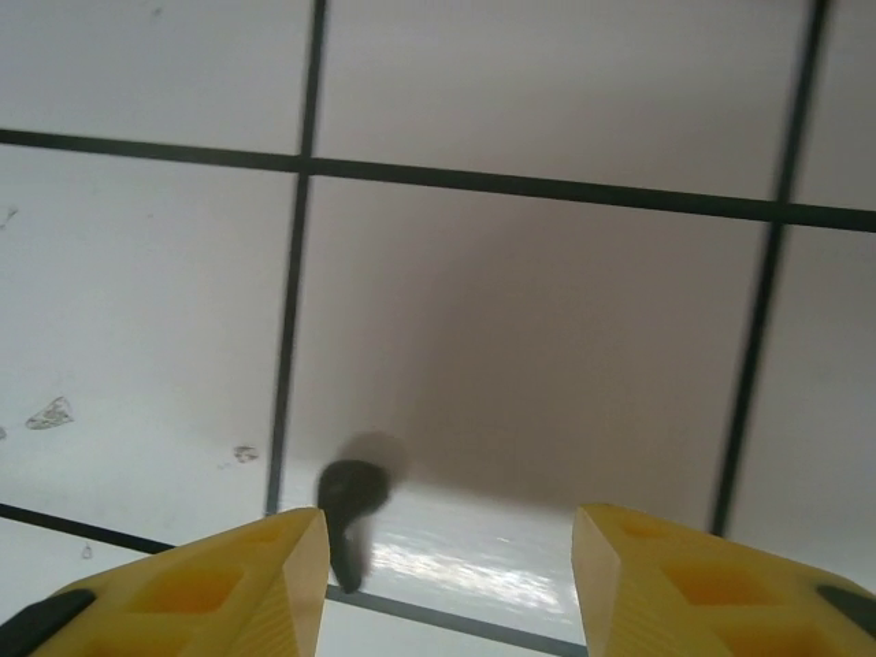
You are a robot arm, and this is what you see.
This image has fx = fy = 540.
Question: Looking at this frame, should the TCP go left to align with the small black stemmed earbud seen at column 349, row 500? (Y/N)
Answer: Y.

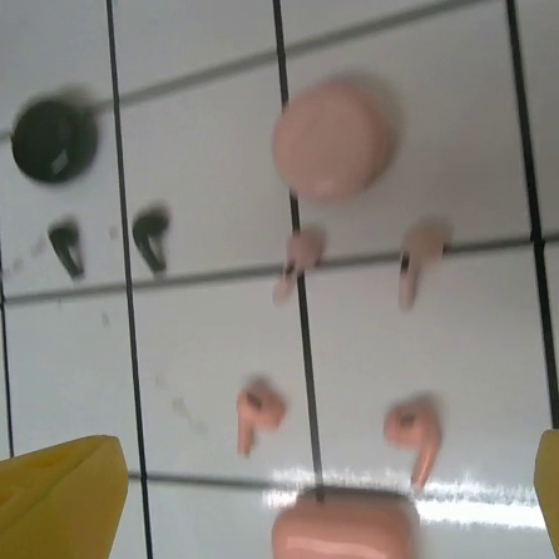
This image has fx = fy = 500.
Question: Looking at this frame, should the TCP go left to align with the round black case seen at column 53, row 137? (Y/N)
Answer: Y.

